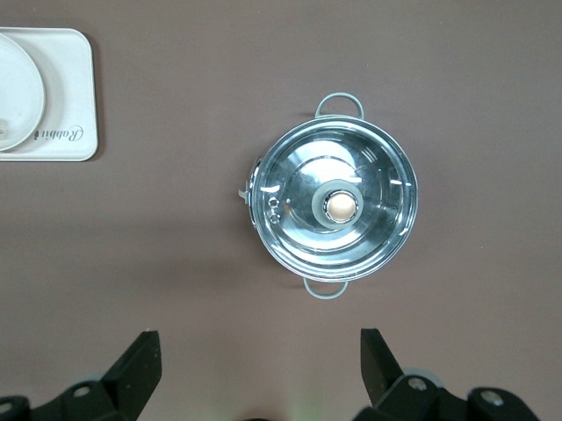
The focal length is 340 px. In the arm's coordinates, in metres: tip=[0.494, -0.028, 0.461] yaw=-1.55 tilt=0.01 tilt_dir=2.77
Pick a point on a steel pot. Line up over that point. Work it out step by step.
Steel pot: pixel (334, 205)
Where the gripper would land: (274, 221)
Error right in the image ~ 0.078 m
Error up in the image ~ 0.031 m
Image right, in the arm's axes = (cos(yaw), sin(yaw)) = (cos(-1.55), sin(-1.55)) = (0.021, -1.000)
Image up, in the arm's axes = (-sin(yaw), cos(yaw)) = (1.000, 0.021)
Move = error right * image right + error up * image up = 0.078 * (0.021, -1.000) + 0.031 * (1.000, 0.021) = (0.033, -0.077) m
Target = tip + move = (0.494, -0.028) + (0.033, -0.077) = (0.527, -0.105) m
Length of the move = sqrt(0.033**2 + (-0.077)**2) = 0.084 m
Lined up before moving (within 0.02 m)? 0.084 >= 0.02, so no
